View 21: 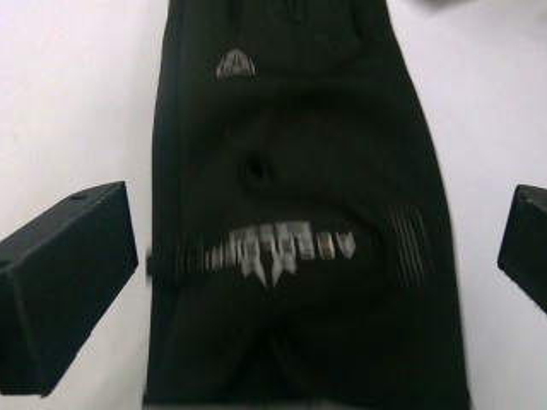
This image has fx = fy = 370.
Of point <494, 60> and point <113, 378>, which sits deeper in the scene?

Point <494, 60>

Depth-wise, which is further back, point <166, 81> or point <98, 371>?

Point <166, 81>

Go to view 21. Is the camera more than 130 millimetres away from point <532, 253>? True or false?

False

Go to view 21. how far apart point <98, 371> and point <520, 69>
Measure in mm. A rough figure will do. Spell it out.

Two hundred forty-three millimetres

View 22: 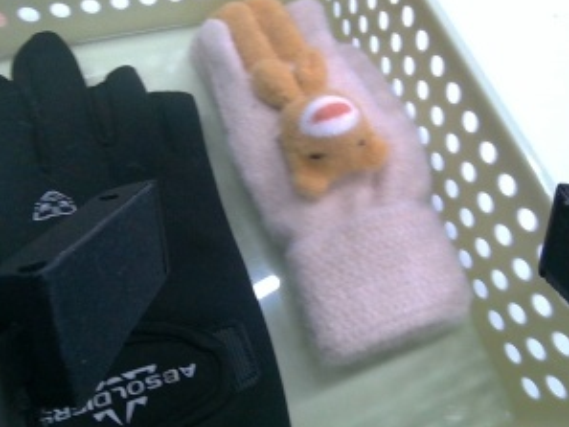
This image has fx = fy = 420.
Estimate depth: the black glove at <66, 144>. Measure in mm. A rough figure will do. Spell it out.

One hundred eighty-eight millimetres

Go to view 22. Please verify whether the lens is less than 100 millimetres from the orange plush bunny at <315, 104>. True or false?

False

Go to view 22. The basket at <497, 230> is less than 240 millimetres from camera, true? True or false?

True

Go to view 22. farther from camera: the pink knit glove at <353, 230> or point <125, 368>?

The pink knit glove at <353, 230>

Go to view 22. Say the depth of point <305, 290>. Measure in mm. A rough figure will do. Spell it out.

One hundred sixty-six millimetres

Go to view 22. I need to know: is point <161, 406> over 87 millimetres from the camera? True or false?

True

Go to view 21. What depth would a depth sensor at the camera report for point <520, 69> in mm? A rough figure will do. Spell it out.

One hundred ninety-four millimetres

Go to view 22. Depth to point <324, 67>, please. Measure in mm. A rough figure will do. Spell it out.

One hundred ninety-three millimetres

